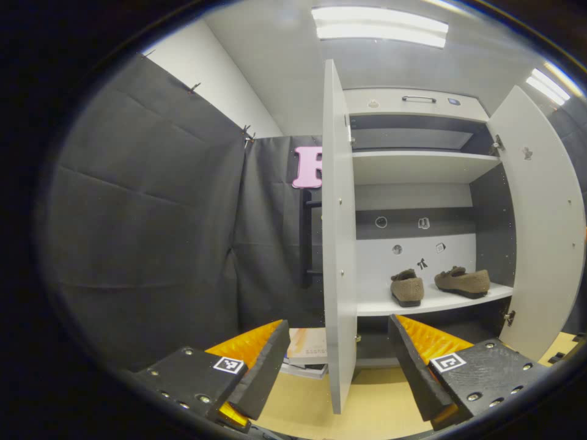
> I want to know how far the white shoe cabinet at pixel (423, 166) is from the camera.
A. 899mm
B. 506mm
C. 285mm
B.
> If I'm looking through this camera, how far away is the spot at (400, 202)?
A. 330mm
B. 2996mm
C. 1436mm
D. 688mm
D.
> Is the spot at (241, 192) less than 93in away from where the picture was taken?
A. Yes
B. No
A.
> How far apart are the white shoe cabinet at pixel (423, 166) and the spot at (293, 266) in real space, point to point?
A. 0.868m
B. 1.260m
A.
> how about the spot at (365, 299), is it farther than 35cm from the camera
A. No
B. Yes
B.
